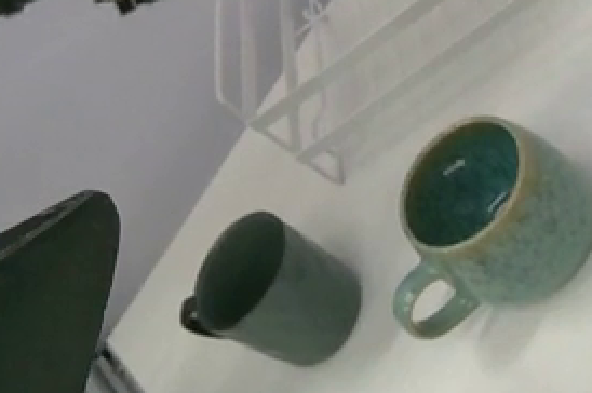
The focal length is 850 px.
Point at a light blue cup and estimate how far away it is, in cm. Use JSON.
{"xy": [513, 240], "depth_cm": 47.6}
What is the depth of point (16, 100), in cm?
78.8
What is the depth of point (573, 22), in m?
0.641
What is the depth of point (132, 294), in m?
0.885
